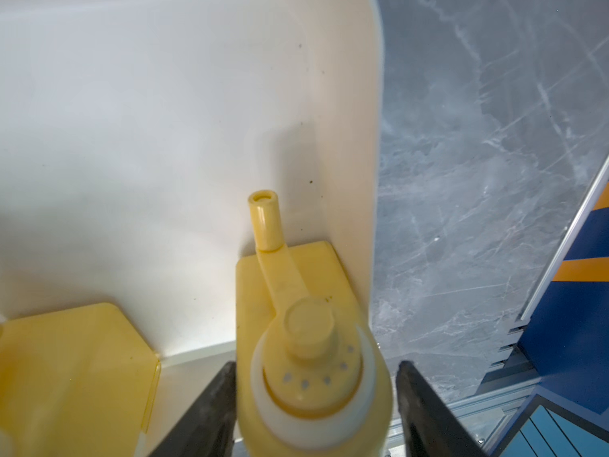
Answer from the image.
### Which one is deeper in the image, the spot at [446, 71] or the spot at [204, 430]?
Looking at the spot at [204, 430] and the spot at [446, 71], the one further back is the spot at [446, 71].

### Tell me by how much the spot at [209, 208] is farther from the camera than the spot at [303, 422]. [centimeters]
Seen from the camera, the spot at [209, 208] lies further off than the spot at [303, 422] by about 4.9 cm.

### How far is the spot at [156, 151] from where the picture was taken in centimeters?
Relative to the camera, the spot at [156, 151] sits at a depth of 10.1 cm.

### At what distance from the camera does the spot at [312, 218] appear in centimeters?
Seen from the camera, the spot at [312, 218] lies at a depth of 12.8 cm.

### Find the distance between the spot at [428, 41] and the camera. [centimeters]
In camera coordinates, the spot at [428, 41] has a depth of 9.6 cm.

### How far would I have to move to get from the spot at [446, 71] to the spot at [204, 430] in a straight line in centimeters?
In the real scene, the spot at [446, 71] and the spot at [204, 430] are separated by 13.7 cm, point to point.

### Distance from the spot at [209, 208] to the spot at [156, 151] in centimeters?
The 3D distance between the spot at [156, 151] and the spot at [209, 208] comes to 2.7 cm.

